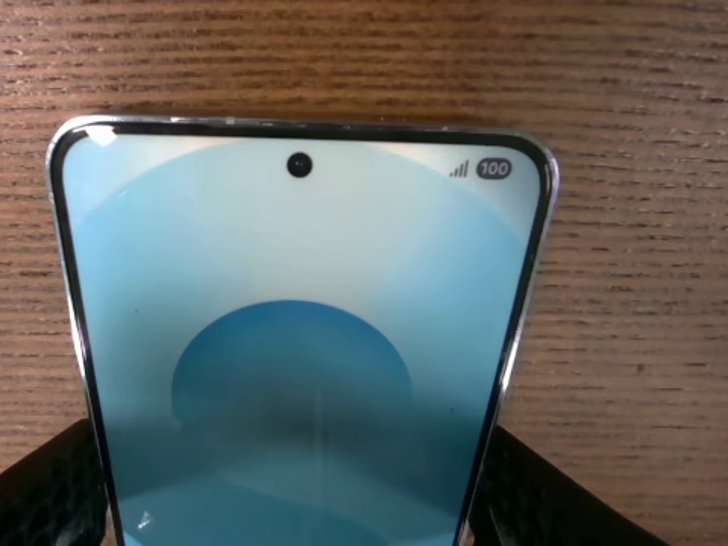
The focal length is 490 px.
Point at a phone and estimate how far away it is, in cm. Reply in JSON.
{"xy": [299, 257], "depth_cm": 7.0}
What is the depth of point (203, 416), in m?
0.081
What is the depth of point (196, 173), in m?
0.066
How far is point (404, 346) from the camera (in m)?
0.076
